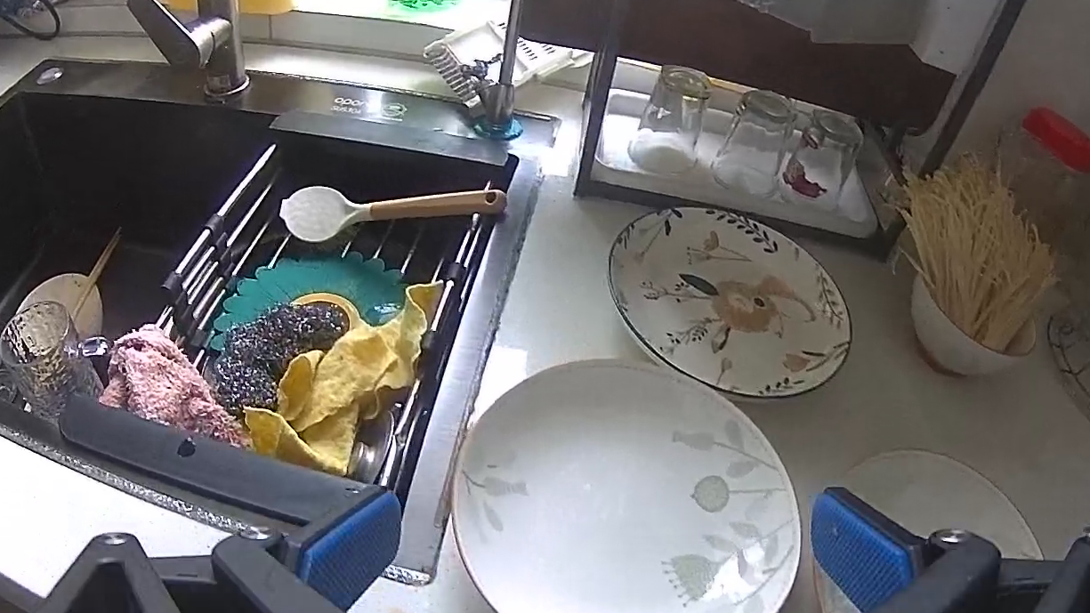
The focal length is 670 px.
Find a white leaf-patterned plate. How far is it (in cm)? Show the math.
Pixel: (627, 512)
Edges: (458, 455), (793, 584)
Size in the image = √((793 − 458)² + (584 − 455)²) = 359 px
Real size ≈ 18.8 cm
Depth = focal length × real size / size in the image = 670 × 18.8 / 359 = 35.1 cm
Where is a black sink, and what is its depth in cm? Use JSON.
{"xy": [120, 200], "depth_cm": 62.8}
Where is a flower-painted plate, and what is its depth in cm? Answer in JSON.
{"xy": [730, 302], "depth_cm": 49.6}
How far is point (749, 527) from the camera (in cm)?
36.5
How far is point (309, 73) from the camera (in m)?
0.61
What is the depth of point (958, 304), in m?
0.47
